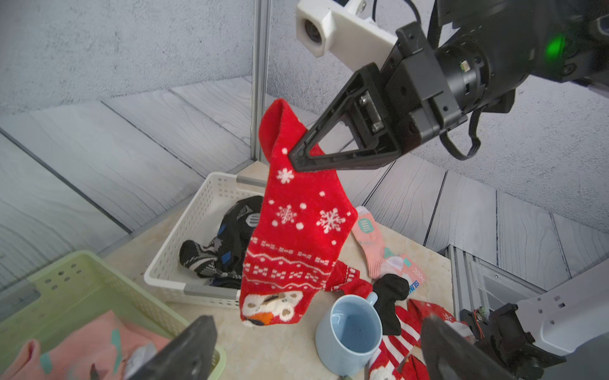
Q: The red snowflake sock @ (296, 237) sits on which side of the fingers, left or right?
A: left
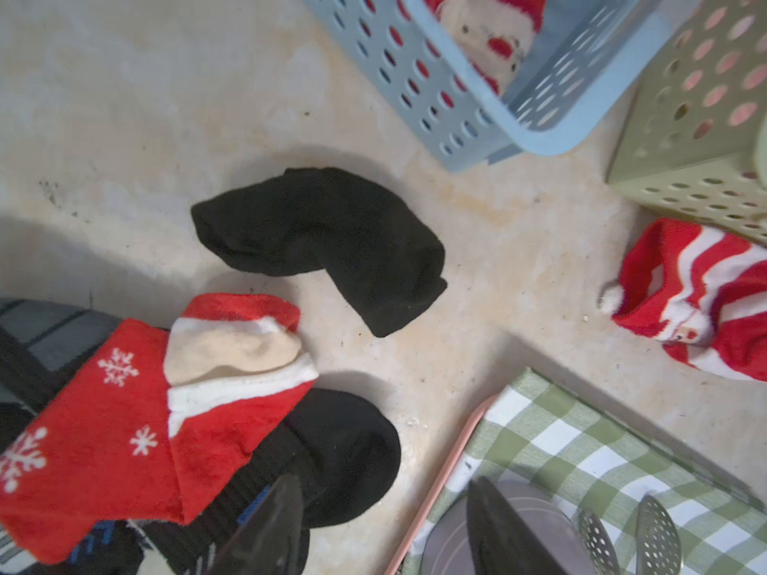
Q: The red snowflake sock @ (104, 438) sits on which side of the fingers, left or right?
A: left
